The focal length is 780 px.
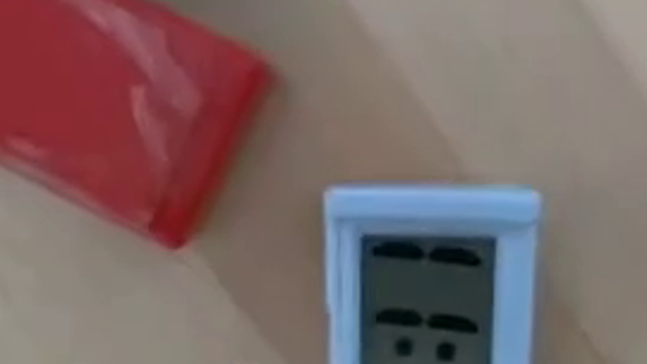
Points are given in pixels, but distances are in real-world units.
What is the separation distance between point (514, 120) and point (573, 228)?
2.2cm

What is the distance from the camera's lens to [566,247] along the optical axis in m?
0.138

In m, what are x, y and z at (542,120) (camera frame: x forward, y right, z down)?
(0.137, 0.039, -0.011)

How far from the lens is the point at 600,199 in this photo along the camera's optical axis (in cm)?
13.6

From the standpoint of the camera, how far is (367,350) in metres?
0.130

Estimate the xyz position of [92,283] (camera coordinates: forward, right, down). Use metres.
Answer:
(0.147, -0.043, 0.019)

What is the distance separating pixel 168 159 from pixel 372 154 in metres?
0.036

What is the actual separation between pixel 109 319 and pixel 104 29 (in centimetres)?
5.4

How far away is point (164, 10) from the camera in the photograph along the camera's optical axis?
0.423 ft

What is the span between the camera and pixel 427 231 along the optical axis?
127 mm

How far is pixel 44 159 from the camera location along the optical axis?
13.1cm

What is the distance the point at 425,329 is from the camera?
0.423 ft

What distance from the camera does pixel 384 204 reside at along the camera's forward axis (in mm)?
127

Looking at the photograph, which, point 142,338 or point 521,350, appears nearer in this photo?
point 521,350

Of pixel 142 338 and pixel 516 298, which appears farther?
pixel 142 338

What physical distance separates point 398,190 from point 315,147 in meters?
0.020

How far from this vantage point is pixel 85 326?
14.8 centimetres

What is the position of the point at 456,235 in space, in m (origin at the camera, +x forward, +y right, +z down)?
(0.127, 0.022, 0.009)

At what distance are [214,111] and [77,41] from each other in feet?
0.078
